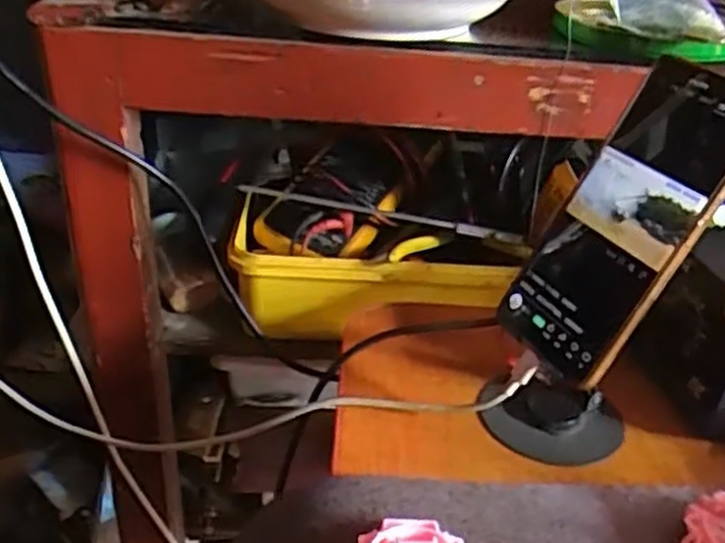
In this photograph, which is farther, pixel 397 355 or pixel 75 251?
pixel 75 251

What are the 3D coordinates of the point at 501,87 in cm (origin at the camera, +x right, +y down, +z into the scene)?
(8.8, -11.6, 47.6)

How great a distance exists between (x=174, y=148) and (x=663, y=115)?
1.625 ft

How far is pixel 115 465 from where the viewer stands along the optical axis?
0.632 m

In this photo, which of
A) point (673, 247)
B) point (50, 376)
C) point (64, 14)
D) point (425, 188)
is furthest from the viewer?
point (50, 376)

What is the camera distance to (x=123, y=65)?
0.466 metres

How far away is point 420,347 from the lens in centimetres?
49.2

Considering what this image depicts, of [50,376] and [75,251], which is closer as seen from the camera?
[75,251]

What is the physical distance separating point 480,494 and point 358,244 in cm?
29.1

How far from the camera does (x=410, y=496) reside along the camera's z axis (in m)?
0.370

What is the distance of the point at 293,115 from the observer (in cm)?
47.0

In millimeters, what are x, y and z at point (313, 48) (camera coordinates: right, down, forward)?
(-30, -137, 465)

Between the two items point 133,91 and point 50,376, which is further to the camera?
point 50,376

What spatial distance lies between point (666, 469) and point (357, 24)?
30.7cm

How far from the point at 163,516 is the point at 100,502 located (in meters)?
0.282

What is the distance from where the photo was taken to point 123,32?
0.465m

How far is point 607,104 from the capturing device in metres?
0.469

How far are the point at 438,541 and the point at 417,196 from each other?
359 millimetres

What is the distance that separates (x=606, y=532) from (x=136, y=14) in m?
0.395

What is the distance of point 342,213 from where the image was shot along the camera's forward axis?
23.30 inches

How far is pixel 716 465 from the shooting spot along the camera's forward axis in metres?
0.415

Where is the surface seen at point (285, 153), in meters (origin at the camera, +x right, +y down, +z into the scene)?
(-0.068, -0.105, 0.675)

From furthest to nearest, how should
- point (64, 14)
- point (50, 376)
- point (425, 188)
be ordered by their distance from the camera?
point (50, 376) → point (425, 188) → point (64, 14)
